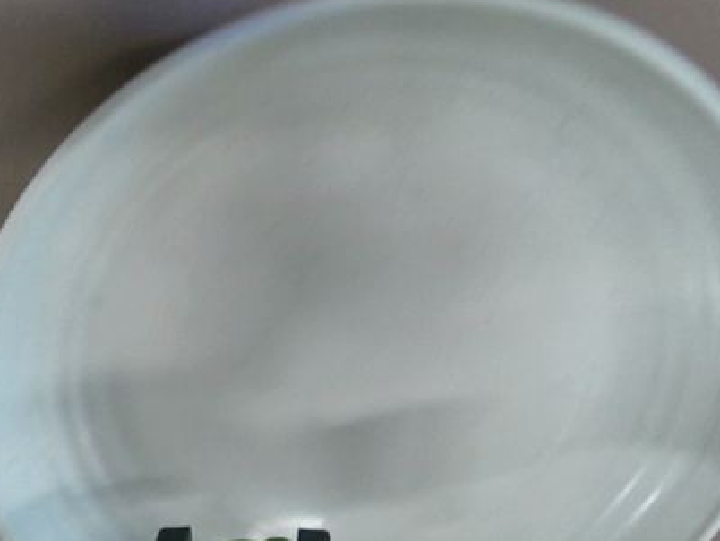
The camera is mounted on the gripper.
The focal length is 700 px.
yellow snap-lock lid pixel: Not visible
can see the beige plate: True
viewer distance to the point at [316, 178]: 16 centimeters
deeper object, the point at [418, 455] vs the point at [0, 61]: The point at [418, 455]
